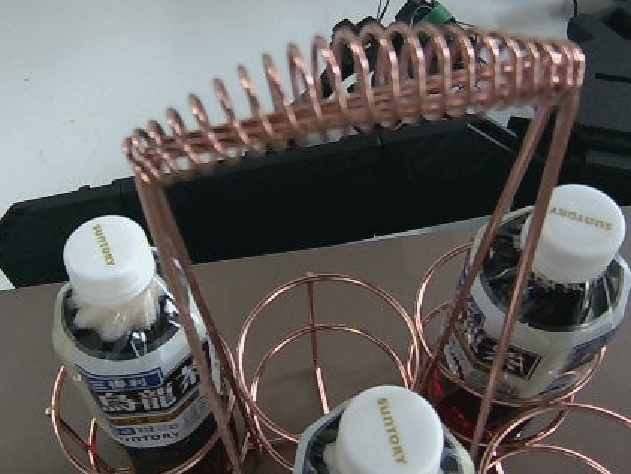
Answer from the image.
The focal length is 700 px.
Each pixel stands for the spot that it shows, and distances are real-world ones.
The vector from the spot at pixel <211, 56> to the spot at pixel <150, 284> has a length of 552 millimetres.
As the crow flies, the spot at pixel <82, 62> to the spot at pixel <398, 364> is 553 millimetres.
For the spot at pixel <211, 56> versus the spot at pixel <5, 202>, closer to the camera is the spot at pixel <5, 202>.
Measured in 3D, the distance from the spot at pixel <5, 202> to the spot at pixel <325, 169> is 350 millimetres.
